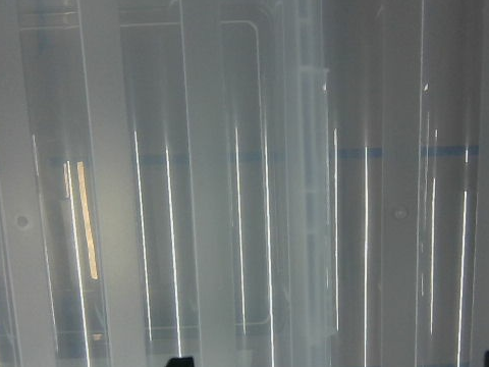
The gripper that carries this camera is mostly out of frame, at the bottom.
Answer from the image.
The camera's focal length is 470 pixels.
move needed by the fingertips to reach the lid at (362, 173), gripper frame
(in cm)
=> right 4.9, up 4.2, forward 33.5
